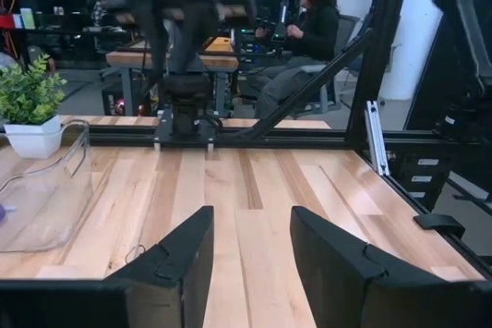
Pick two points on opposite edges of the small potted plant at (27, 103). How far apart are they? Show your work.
Physical span ~ 16.4 cm
Edge pixels: (17, 64), (42, 158)
Span in the image = sqrt((42 - 17)**2 + (158 - 64)**2) = 97 px
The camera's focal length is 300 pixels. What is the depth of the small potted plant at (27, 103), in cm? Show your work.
Depth = focal length * physical span / span in the image = 300 * 16.4 / 97 = 50.7 cm
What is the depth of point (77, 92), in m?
3.646
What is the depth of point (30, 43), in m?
3.769
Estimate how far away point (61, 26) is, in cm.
366.2
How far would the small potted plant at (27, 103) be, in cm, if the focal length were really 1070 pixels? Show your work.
Depth = focal length * physical span / span in the image = 1070 * 16.4 / 97 = 180.9 cm
